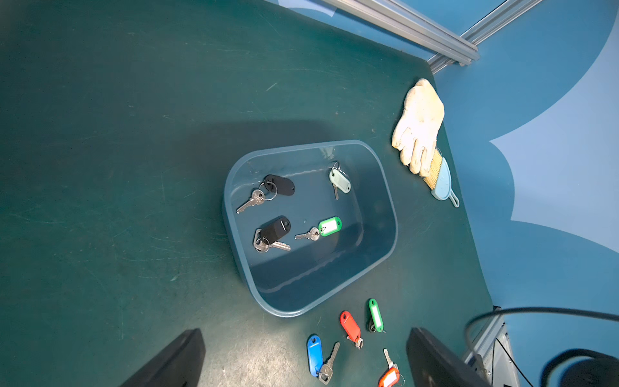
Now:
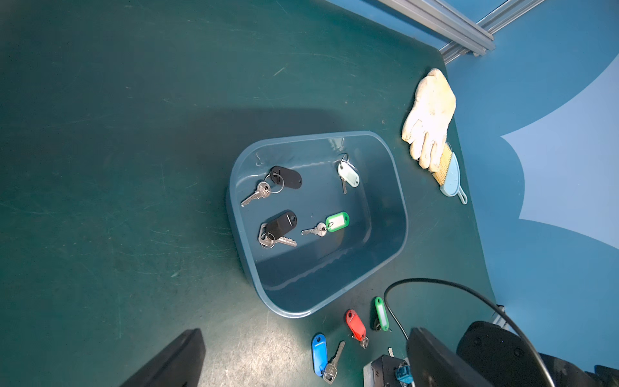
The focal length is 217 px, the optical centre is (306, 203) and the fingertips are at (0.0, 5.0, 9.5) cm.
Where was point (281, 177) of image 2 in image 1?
[274, 185]
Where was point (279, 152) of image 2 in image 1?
[272, 162]
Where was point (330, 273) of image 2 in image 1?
[324, 276]
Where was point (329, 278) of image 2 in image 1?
[322, 280]
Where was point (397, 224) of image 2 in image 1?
[388, 228]
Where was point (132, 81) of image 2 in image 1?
[135, 100]
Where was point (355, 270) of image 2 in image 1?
[347, 272]
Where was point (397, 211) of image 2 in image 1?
[388, 216]
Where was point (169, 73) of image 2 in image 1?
[168, 91]
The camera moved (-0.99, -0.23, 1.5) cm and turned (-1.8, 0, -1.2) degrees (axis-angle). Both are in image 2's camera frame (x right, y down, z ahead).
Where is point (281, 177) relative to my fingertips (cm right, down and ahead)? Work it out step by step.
In image 1: (274, 185)
Lens distortion: small
With the camera's turn undone = (274, 185) rotated by (1.8, 0, 1.2) degrees = (274, 177)
Parallax in x = 274 - 281 = -7 px, too small to triangulate
Depth by eye: about 27.7 cm
Right of the camera: about -3.2 cm
Down from the camera: about -3.1 cm
Offset = (right, down, depth) - fingertips = (-3.2, -3.1, 27.7) - (0.0, 5.0, 9.5) = (-3.2, -8.1, 18.2) cm
Would the fingertips close on that exact spot? no
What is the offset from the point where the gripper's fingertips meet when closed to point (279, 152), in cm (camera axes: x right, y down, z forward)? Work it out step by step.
In image 1: (272, 162)
Lens distortion: small
With the camera's turn undone = (272, 162) rotated by (1.8, 0, 1.2) degrees = (273, 154)
Parallax in x = 273 - 279 = -6 px, too small to triangulate
Depth by eye: about 24.2 cm
Right of the camera: about -3.1 cm
Down from the camera: about -5.3 cm
Offset = (right, down, depth) - fingertips = (-3.1, -5.3, 24.2) - (0.0, 5.0, 9.5) = (-3.1, -10.3, 14.7) cm
Would the fingertips close on that exact spot? no
